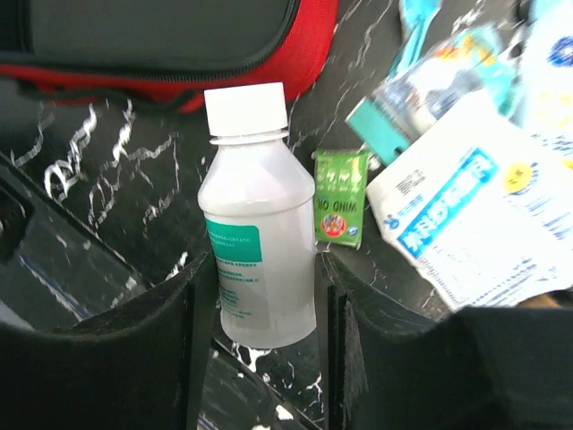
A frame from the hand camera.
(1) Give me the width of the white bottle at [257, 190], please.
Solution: Looks like 0.039 m.
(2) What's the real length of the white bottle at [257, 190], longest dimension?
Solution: Approximately 0.097 m.
